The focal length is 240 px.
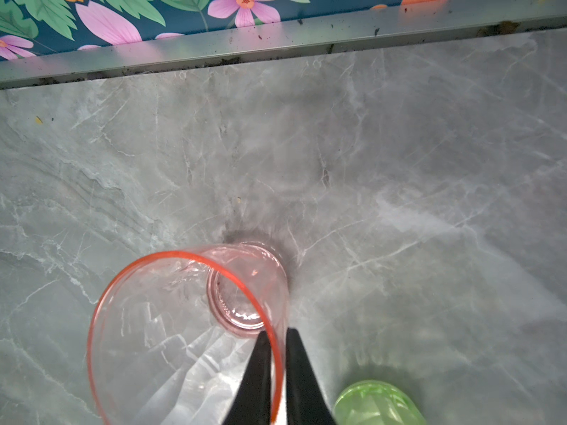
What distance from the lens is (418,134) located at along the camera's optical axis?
16.2cm

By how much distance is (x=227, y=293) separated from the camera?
0.182 meters

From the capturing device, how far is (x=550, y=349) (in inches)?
6.01

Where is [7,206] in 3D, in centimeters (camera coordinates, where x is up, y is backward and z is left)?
(0.5, -22.0, 26.5)

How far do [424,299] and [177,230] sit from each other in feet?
0.612

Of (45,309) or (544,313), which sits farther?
(45,309)

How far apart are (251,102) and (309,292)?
0.140m

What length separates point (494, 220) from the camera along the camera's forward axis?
0.156m

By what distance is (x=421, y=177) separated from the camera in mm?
162

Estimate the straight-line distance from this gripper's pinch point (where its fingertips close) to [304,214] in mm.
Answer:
94

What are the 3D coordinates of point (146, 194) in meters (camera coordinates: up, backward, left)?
(0.015, -0.196, 0.115)

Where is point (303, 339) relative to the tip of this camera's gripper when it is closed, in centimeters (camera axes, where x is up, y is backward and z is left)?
(-3.9, -8.1, -1.9)

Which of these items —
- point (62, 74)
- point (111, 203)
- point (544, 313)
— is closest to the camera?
point (544, 313)

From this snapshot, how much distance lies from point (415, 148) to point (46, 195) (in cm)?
31.2

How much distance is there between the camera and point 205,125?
0.611 ft

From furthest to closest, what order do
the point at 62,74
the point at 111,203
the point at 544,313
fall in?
the point at 62,74 → the point at 111,203 → the point at 544,313

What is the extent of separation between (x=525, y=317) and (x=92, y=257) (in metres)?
0.324

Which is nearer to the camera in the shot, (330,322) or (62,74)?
(330,322)

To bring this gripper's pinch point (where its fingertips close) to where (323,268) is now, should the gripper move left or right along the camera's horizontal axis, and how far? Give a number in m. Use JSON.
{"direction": "right", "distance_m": 0.033}

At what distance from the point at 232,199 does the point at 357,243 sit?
9.7cm

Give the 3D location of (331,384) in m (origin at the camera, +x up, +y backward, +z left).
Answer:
(-0.115, -0.175, -0.034)

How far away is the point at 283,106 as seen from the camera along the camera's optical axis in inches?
6.92

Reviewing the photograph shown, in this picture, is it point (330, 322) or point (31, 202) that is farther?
point (31, 202)

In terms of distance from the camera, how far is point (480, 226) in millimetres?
157

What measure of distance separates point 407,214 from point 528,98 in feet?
0.323

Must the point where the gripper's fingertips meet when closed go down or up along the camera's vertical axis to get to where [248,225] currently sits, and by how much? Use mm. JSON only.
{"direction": "up", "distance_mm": 39}

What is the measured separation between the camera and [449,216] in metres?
0.160
